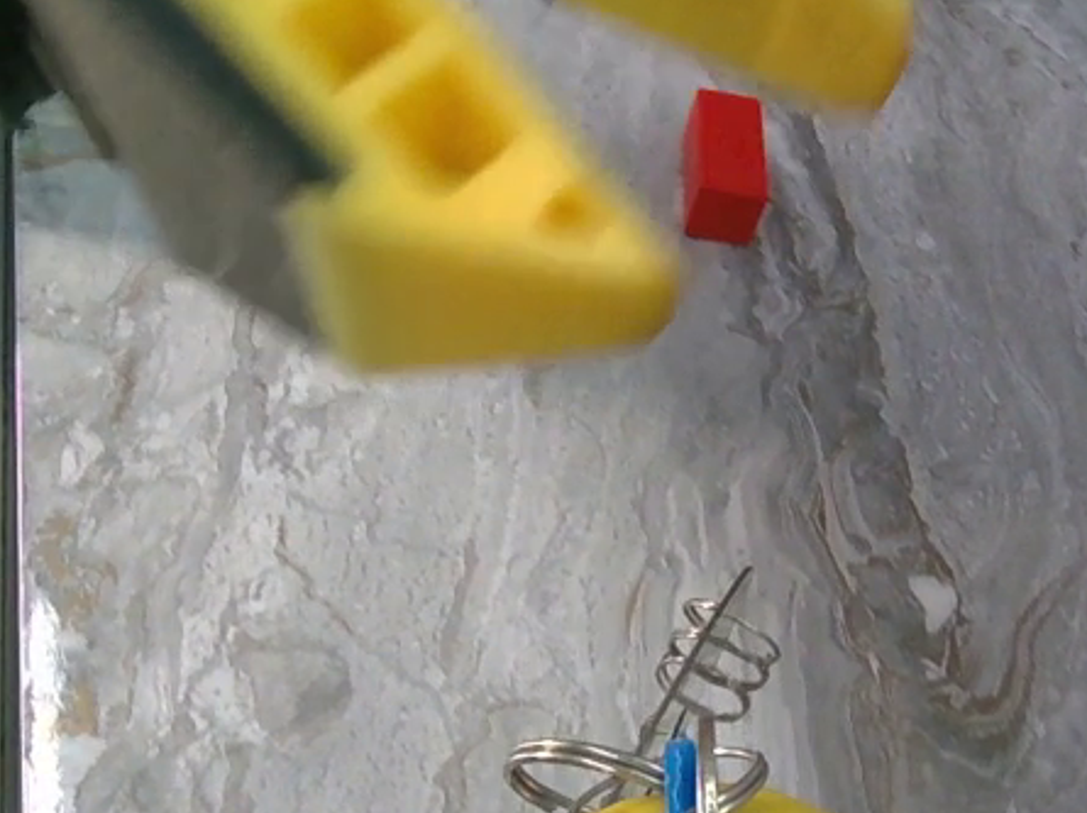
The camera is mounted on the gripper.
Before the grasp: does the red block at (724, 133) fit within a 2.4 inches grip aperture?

yep

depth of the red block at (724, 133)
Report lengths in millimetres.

398 millimetres

